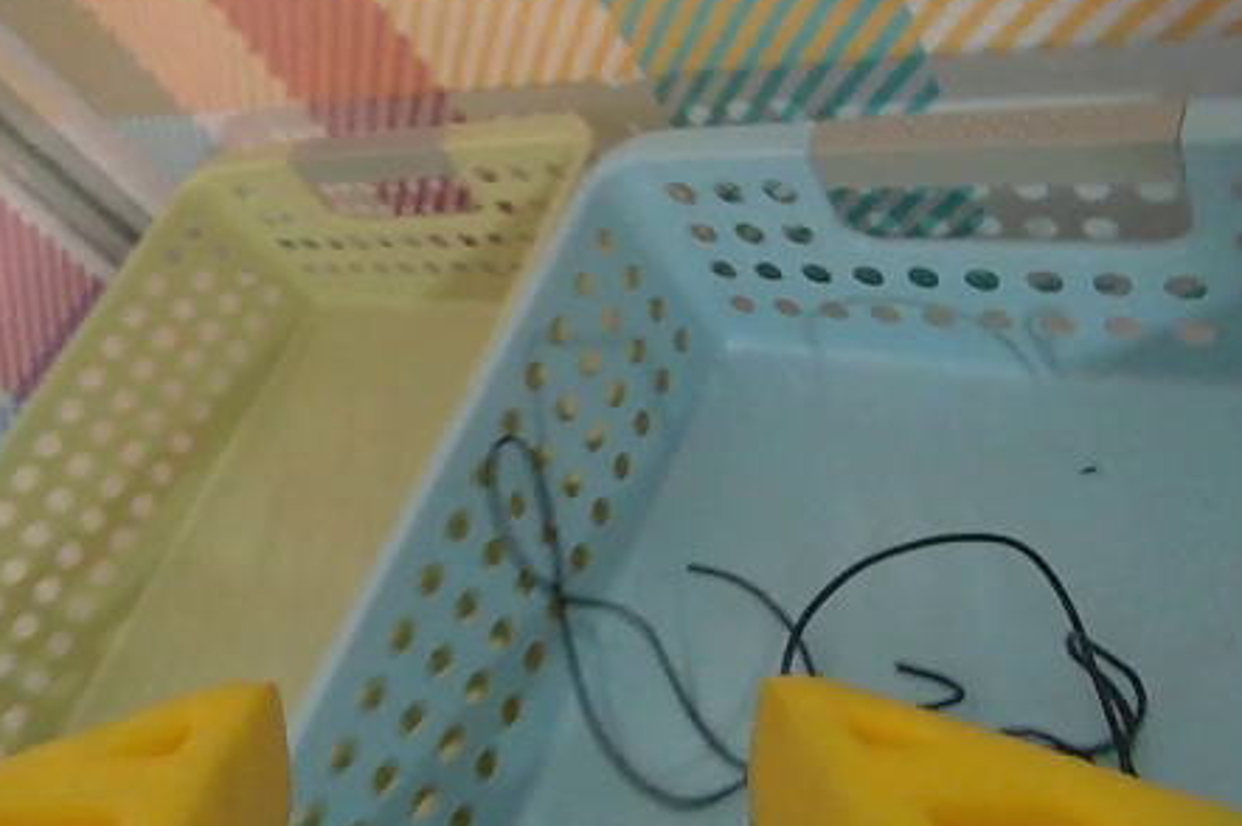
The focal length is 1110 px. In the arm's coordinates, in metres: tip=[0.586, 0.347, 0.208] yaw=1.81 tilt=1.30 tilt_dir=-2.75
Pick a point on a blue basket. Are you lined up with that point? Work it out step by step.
Blue basket: at (1187, 375)
Spot straight below the gripper: below the picture
Error right in the picture ≈ 0.090 m
Error up in the picture ≈ 0.137 m
Picture right, in the arm's axes = (cos(yaw), sin(yaw)) = (cos(1.81), sin(1.81)) = (-0.237, 0.972)
Picture up, in the arm's axes = (-sin(yaw), cos(yaw)) = (-0.972, -0.237)
Move = error right × picture right + error up × picture up = 0.090 × (-0.237, 0.972) + 0.137 × (-0.972, -0.237) = (-0.154, 0.055) m
Goal = tip + move = (0.586, 0.347) + (-0.154, 0.055) = (0.432, 0.402) m
Length of the move = √((-0.154)² + 0.055²) = 0.164 m
Lined up (within 0.02 m)? 0.164 ≥ 0.02, so no
